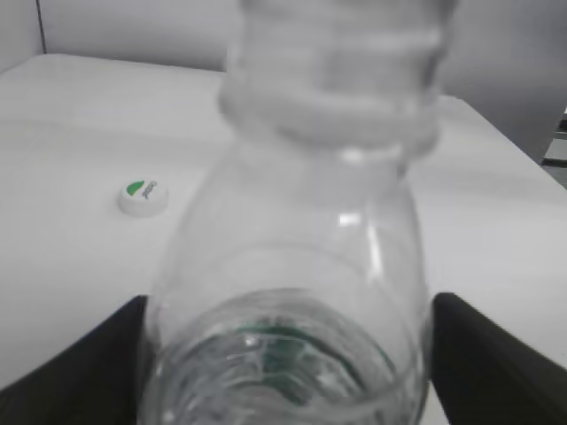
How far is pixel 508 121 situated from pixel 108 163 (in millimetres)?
574

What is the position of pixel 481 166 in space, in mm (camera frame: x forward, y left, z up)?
(424, -191, 30)

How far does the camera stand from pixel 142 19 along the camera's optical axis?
0.602 m

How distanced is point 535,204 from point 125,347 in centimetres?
36.9

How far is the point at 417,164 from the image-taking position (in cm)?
41.3

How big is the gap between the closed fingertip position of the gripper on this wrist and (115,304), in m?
0.145

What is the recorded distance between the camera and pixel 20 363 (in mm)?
192

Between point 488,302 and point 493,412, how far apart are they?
0.188m

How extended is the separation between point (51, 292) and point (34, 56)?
474 mm

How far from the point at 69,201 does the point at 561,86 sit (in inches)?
25.80

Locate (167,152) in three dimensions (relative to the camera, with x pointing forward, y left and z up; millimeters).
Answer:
(389, 103, 40)

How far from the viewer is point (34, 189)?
1.038 feet

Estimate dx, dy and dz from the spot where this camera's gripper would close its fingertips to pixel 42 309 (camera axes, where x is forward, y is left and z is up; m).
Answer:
(0.102, 0.124, -0.021)

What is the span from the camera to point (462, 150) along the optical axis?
17.93 inches

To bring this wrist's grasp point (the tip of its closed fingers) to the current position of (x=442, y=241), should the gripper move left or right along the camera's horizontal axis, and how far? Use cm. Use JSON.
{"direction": "right", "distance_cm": 10.9}

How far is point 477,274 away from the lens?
11.04 inches

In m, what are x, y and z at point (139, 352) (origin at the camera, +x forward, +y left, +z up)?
(0.106, 0.035, -0.038)

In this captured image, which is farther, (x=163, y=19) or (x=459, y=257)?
(x=163, y=19)

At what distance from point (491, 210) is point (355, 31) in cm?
28.5

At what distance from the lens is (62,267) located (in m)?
0.250

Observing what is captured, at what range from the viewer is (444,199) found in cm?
36.0

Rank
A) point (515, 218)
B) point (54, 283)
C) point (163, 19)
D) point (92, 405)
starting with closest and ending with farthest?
point (92, 405), point (54, 283), point (515, 218), point (163, 19)

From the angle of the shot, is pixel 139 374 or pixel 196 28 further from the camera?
pixel 196 28

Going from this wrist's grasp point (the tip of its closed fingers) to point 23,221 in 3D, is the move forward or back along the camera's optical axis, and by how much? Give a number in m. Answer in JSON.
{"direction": "forward", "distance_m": 0.163}

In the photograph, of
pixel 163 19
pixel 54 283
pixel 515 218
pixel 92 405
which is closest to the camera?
pixel 92 405

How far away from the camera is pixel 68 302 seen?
22.8 centimetres

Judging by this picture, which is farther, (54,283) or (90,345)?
(54,283)
